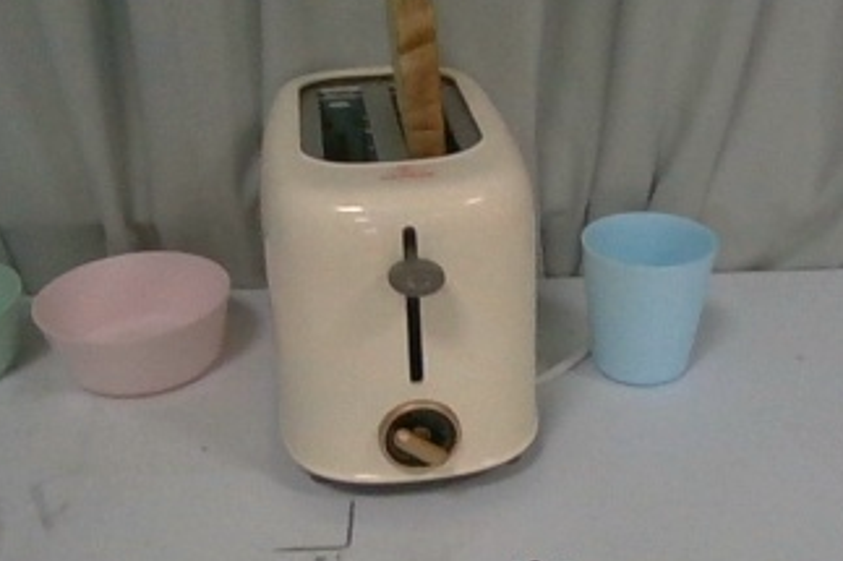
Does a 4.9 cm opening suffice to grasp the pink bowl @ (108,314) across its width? no
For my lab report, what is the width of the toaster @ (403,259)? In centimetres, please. approximately 12.6 cm
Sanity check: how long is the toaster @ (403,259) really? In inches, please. approximately 7.8 in
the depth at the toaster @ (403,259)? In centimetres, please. approximately 45.7 cm
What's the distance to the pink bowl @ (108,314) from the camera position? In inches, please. approximately 26.5 in
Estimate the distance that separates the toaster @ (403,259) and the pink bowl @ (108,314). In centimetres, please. approximately 29.1 cm
